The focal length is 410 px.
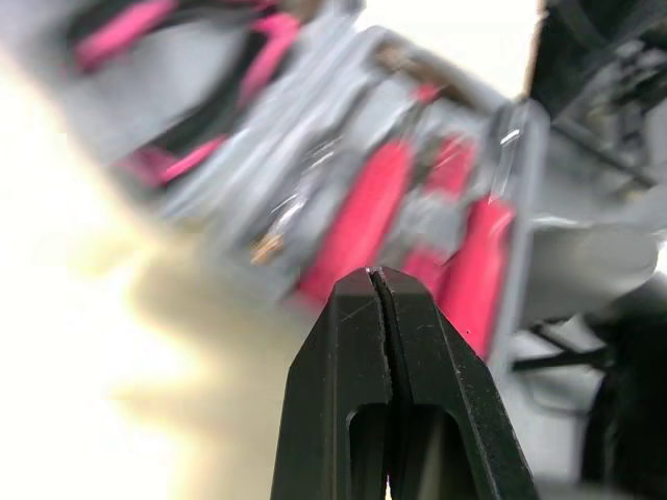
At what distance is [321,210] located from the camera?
0.172m

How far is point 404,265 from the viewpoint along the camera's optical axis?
173 mm

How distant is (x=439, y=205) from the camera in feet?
0.642

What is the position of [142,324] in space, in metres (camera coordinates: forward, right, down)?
(0.140, -0.066, 0.026)

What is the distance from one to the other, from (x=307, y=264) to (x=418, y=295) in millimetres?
87

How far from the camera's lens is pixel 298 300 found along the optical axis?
0.148 meters

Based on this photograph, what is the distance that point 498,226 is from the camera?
195 mm

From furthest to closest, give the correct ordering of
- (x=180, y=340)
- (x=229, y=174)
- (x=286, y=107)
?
1. (x=286, y=107)
2. (x=229, y=174)
3. (x=180, y=340)

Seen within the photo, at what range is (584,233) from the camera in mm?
376

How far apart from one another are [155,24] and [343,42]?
0.100m

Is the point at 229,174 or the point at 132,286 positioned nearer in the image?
the point at 132,286

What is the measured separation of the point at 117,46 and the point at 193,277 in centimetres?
11.1

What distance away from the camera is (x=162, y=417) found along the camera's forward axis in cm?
12.9

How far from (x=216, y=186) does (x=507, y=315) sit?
0.135 m

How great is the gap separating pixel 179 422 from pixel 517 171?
0.678 ft

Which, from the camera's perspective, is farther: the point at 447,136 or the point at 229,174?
the point at 447,136

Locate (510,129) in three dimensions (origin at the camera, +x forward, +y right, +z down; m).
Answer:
(0.245, 0.105, -0.072)

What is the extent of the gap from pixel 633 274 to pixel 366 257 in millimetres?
293

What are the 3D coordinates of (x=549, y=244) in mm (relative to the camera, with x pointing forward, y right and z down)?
(392, 205, -5)

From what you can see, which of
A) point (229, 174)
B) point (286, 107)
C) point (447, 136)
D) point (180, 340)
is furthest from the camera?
point (447, 136)

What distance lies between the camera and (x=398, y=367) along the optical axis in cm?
6.2

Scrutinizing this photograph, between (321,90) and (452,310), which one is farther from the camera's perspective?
(321,90)

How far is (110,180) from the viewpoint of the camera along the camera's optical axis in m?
0.150
